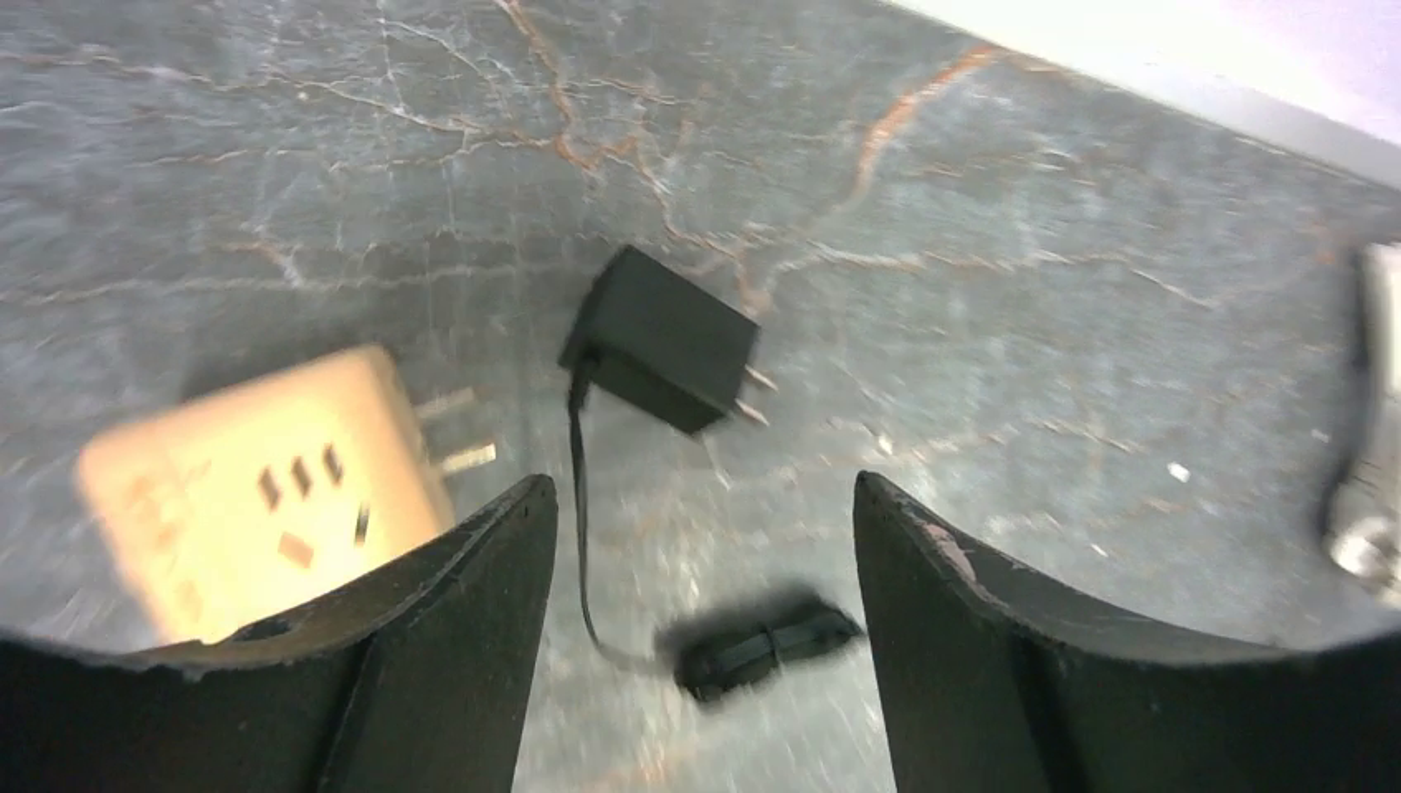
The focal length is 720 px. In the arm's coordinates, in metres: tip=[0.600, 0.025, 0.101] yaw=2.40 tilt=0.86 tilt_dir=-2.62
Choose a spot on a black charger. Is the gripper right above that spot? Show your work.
Black charger: at (658, 346)
Going straight down, the gripper lands at: (615, 438)
Gap right in the picture: about 0.007 m
Gap up in the picture: about 0.029 m
Picture right, in the arm's axes = (cos(yaw), sin(yaw)) = (cos(2.40), sin(2.40)) = (-0.737, 0.675)
Picture up, in the arm's axes = (-sin(yaw), cos(yaw)) = (-0.675, -0.737)
Move = gap right * picture right + gap up * picture up = 0.007 * (-0.737, 0.675) + 0.029 * (-0.675, -0.737) = (-0.025, -0.017) m
Target = tip + move = (0.600, 0.025) + (-0.025, -0.017) = (0.575, 0.008) m
Distance to move = sqrt((-0.025)^2 + (-0.017)^2) = 0.030 m
Lined up (within 0.02 m)? 0.030 >= 0.02, so no
